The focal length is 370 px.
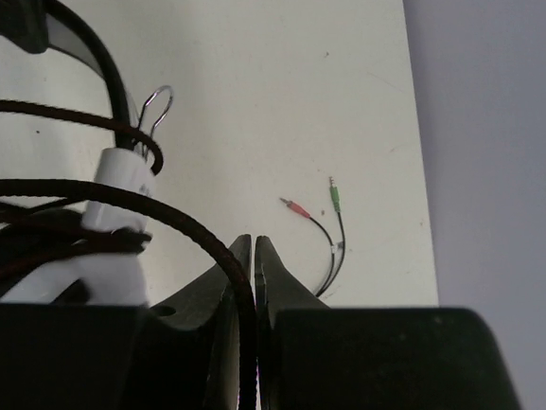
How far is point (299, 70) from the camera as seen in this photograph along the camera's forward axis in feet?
1.508

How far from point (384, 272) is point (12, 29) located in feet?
1.674

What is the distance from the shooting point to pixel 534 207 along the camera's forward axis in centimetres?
48.0

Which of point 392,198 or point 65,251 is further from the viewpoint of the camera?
point 392,198

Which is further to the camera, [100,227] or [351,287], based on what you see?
[351,287]

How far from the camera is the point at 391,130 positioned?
0.549 meters

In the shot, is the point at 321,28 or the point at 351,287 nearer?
the point at 321,28

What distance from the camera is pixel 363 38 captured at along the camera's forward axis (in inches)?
20.34

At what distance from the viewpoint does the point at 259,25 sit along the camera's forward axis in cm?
42.9

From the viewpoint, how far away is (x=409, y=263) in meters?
0.579

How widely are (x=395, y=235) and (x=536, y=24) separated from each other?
0.314 meters

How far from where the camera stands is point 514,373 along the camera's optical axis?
0.550m

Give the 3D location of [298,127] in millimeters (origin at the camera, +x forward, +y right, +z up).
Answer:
(461, 32, 96)

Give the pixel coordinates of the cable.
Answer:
(182,217)

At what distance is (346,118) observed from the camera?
1.652ft

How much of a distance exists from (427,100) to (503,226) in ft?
0.708

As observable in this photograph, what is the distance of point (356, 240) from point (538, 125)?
0.873 feet

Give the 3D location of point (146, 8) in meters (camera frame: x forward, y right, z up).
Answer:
(0.361, -0.125, 0.193)
